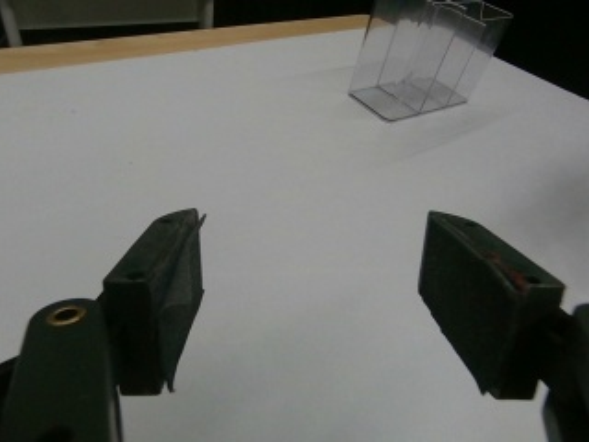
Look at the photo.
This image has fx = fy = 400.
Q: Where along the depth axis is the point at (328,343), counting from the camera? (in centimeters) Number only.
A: 19.3
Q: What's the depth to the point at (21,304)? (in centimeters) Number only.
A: 17.4
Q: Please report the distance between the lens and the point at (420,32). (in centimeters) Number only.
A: 32.4
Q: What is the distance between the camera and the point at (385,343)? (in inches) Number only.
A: 7.9
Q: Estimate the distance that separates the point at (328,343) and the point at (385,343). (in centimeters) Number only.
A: 2.9
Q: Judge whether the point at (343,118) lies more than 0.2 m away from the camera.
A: yes
